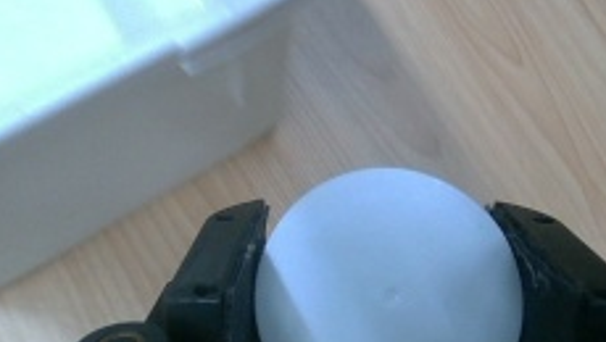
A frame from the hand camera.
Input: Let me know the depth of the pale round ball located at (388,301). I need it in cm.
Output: Approx. 8.1 centimetres.
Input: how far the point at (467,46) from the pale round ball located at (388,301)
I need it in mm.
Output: Approx. 229 millimetres.
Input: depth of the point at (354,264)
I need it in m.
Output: Approx. 0.084 metres.
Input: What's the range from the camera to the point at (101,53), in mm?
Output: Approx. 270 millimetres.
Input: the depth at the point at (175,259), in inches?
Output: Approx. 9.6 inches.
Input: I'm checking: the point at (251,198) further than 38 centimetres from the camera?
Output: No.
